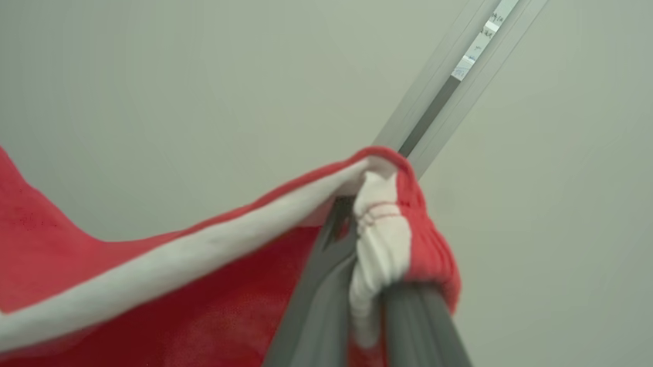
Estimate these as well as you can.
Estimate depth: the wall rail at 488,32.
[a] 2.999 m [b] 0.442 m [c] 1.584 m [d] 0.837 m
b
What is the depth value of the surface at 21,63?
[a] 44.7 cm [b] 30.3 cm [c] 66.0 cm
c
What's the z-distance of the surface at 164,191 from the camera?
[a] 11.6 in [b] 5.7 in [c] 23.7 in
c
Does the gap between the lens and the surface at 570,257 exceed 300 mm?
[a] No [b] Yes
b
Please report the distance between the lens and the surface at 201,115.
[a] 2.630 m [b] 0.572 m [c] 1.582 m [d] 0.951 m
b
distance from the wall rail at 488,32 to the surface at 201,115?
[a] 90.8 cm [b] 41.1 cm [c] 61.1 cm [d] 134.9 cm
b
